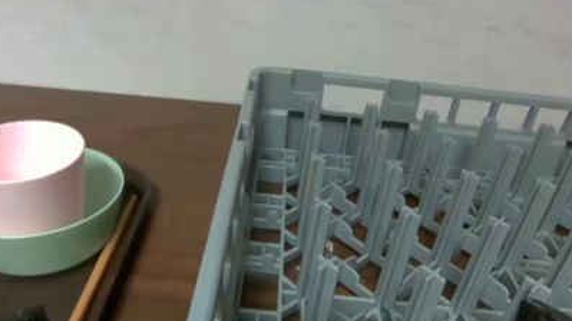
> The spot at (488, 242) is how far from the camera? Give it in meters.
About 0.270 meters.
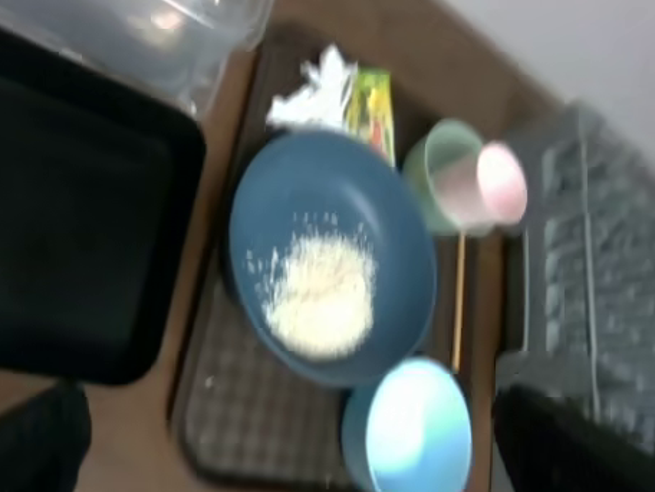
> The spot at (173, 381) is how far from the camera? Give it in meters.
About 0.311 meters.
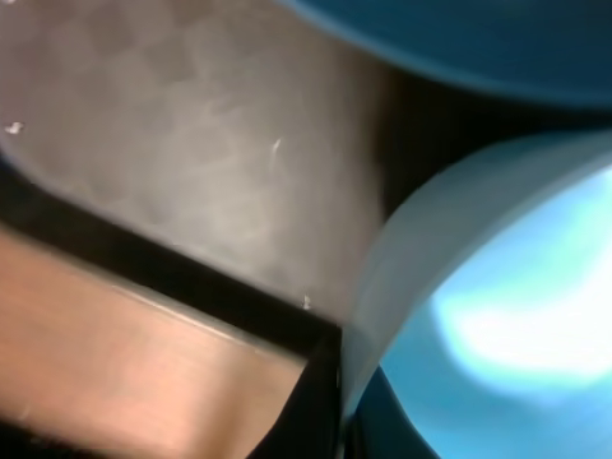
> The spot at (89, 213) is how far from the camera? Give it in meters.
About 0.146 meters.
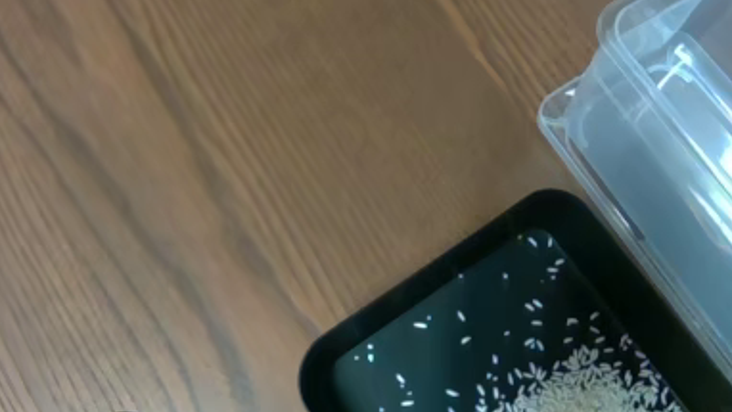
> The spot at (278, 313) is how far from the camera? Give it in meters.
About 0.352 meters.
